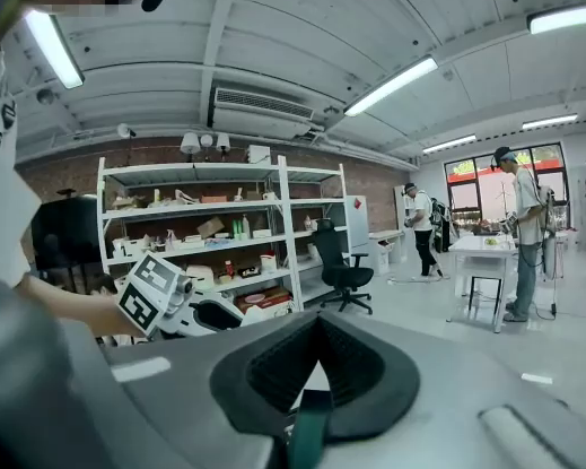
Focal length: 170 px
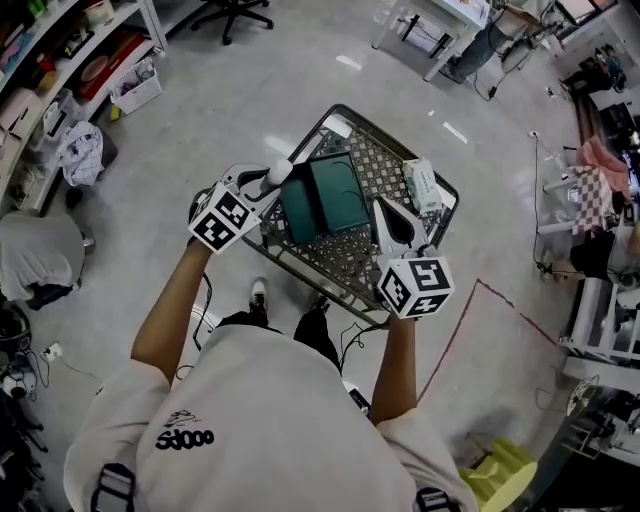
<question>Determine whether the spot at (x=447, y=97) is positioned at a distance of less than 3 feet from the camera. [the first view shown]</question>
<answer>no</answer>
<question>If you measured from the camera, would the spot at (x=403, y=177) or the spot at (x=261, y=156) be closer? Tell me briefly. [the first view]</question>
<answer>The spot at (x=261, y=156), by the look of it.</answer>
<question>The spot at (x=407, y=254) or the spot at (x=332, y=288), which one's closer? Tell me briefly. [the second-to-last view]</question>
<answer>The spot at (x=332, y=288) is closest.</answer>
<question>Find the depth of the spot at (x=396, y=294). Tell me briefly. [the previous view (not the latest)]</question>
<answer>It's 6.7 feet away.</answer>
